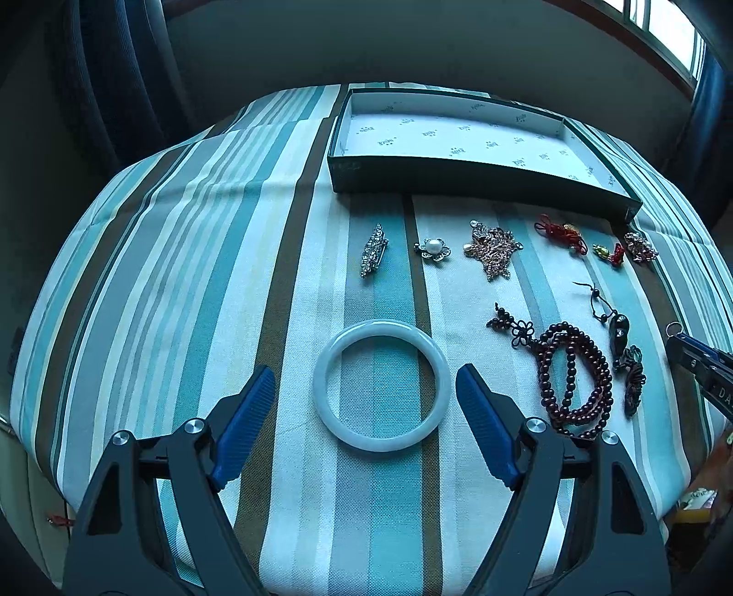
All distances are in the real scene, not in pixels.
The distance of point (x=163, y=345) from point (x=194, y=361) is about 1.3in.
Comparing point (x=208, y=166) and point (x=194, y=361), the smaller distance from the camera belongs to point (x=194, y=361).
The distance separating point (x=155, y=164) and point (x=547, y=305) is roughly 20.1in.
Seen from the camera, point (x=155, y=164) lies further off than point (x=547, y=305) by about 5.7in.
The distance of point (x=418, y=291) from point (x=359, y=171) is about 4.1in.
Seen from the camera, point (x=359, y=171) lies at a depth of 7.9in.
